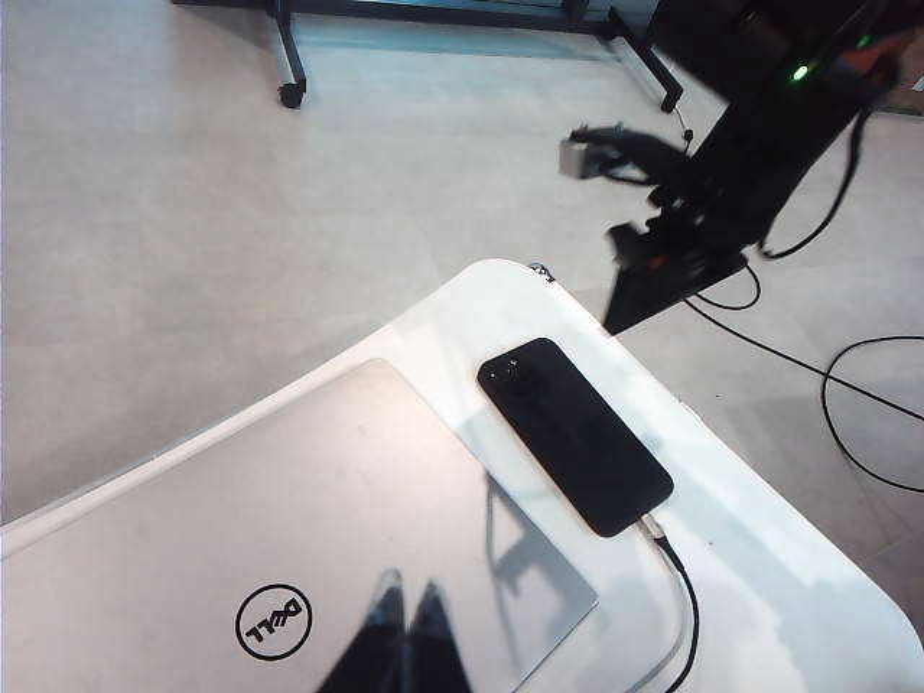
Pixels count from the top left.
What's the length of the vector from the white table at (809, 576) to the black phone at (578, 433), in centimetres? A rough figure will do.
20
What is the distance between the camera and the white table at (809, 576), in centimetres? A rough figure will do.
48
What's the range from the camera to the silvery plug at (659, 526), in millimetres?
472
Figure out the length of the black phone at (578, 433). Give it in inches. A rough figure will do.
6
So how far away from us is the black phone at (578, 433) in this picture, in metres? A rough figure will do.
0.50
